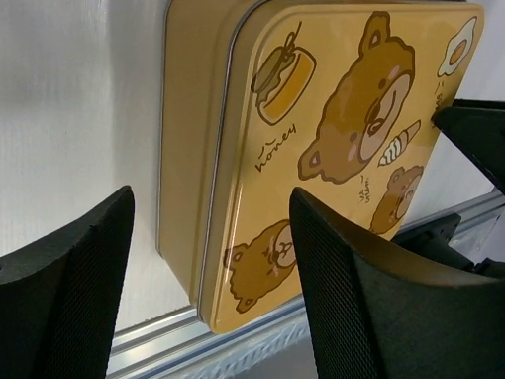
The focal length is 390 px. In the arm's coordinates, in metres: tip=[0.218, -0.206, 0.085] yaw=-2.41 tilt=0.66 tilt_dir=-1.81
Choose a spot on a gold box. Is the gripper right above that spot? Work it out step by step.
Gold box: at (305, 85)
Where the gripper would land: (138, 126)
Error right in the image ≈ 0.047 m
Error up in the image ≈ 0.033 m
Image right, in the arm's axes = (cos(yaw), sin(yaw)) = (cos(-2.41), sin(-2.41)) = (-0.744, -0.668)
Image up, in the arm's axes = (-sin(yaw), cos(yaw)) = (0.668, -0.744)
Move = error right × image right + error up × image up = 0.047 × (-0.744, -0.668) + 0.033 × (0.668, -0.744) = (-0.013, -0.056) m
New position = tip + move = (0.218, -0.206) + (-0.013, -0.056) = (0.205, -0.262) m
Length of the move = √((-0.013)² + (-0.056)²) = 0.057 m
Lined up (within 0.02 m)? 0.057 ≥ 0.02, so no
